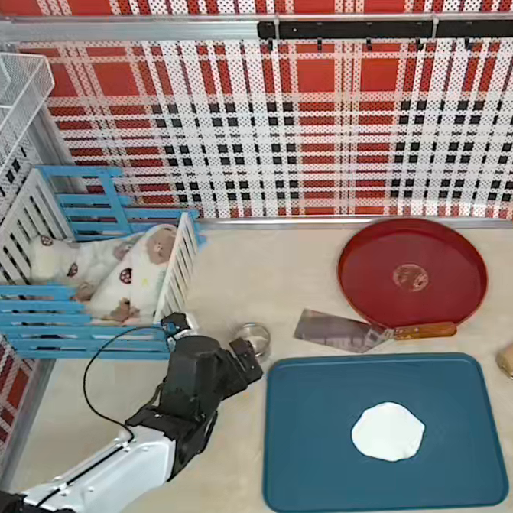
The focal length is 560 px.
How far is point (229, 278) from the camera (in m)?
1.140
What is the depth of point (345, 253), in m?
1.168
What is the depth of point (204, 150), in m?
1.155
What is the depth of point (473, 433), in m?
0.921
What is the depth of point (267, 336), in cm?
102.3
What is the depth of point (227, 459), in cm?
90.3
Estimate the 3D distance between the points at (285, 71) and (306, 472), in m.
0.689
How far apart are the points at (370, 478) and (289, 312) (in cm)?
35.1
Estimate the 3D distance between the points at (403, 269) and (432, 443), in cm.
36.9
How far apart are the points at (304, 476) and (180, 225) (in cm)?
53.7
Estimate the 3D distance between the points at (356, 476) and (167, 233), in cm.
57.7
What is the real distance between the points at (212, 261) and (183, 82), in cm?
35.7
